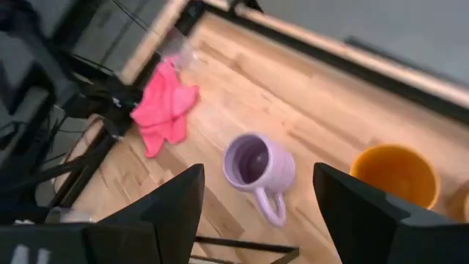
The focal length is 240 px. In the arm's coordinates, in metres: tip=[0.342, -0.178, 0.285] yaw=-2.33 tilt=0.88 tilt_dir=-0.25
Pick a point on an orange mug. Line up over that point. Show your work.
Orange mug: pixel (390, 166)
Going straight down, the gripper lands at: (351, 210)
Offset right in the image ≈ 0.059 m
Offset up in the image ≈ 0.048 m
Image right, in the arm's axes = (cos(yaw), sin(yaw)) = (cos(-2.33), sin(-2.33)) = (-0.688, -0.725)
Image up, in the arm's axes = (-sin(yaw), cos(yaw)) = (0.725, -0.688)
Move = offset right × image right + offset up × image up = 0.059 × (-0.688, -0.725) + 0.048 × (0.725, -0.688) = (-0.006, -0.076) m
New position = tip + move = (0.342, -0.178) + (-0.006, -0.076) = (0.336, -0.254) m
Distance to move = √((-0.006)² + (-0.076)²) = 0.076 m
Already lined up (within 0.02 m)? 0.076 ≥ 0.02, so no
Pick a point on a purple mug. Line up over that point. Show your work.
Purple mug: pixel (258, 161)
Going straight down, the gripper lands at: (351, 210)
Offset right in the image ≈ -0.126 m
Offset up in the image ≈ 0.080 m
Image right, in the arm's axes = (cos(yaw), sin(yaw)) = (cos(-2.33), sin(-2.33)) = (-0.688, -0.725)
Image up, in the arm's axes = (-sin(yaw), cos(yaw)) = (0.725, -0.688)
Move = offset right × image right + offset up × image up = -0.126 × (-0.688, -0.725) + 0.080 × (0.725, -0.688) = (0.145, 0.036) m
New position = tip + move = (0.342, -0.178) + (0.145, 0.036) = (0.487, -0.142) m
Distance to move = √(0.145² + 0.036²) = 0.149 m
Already lined up (within 0.02 m)? 0.149 ≥ 0.02, so no
